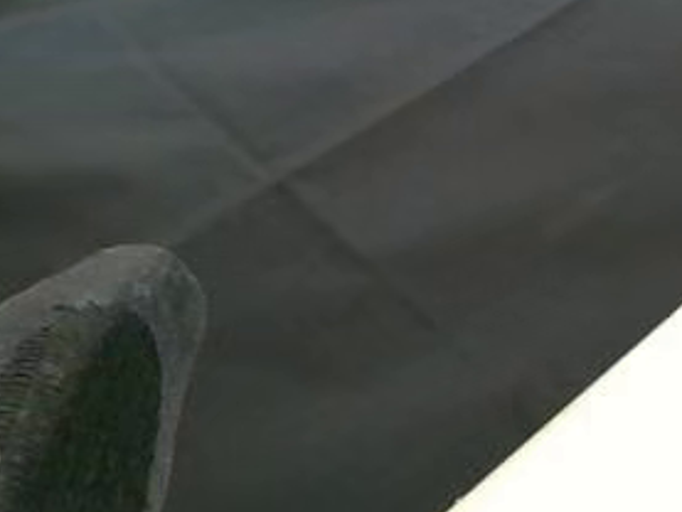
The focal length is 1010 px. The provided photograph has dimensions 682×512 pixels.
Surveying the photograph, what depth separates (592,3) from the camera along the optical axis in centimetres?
36.6

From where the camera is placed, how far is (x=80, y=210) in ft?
1.18

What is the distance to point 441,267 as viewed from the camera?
0.960 ft

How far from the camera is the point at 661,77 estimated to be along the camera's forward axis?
0.32 m

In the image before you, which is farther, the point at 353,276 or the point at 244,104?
the point at 244,104

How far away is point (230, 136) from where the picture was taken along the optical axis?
1.211ft

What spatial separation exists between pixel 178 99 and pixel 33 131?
60 millimetres

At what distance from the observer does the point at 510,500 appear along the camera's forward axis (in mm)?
207

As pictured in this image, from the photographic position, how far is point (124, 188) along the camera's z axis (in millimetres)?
364

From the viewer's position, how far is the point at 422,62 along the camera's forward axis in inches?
14.55

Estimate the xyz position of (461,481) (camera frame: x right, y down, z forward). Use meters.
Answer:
(0.029, 0.052, 0.239)

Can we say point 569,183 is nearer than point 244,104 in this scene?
Yes

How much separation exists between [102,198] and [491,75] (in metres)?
0.14

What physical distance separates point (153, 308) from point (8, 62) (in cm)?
39.9

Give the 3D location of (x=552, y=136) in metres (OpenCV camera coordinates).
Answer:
(0.069, -0.038, 0.319)

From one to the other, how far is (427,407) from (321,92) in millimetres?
154

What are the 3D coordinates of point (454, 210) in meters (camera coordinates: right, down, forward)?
(0.036, -0.014, 0.307)

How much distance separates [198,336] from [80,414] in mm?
29

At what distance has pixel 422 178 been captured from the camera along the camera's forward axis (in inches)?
12.69

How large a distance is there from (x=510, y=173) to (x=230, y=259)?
0.09 metres
